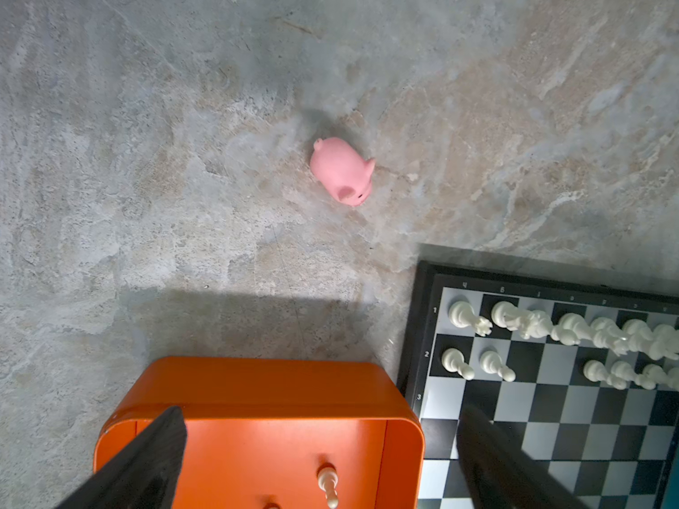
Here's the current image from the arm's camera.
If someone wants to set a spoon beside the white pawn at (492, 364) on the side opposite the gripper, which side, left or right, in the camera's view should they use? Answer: Right
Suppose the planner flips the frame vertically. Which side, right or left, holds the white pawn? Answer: Right
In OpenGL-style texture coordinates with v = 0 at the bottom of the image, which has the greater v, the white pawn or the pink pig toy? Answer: The pink pig toy
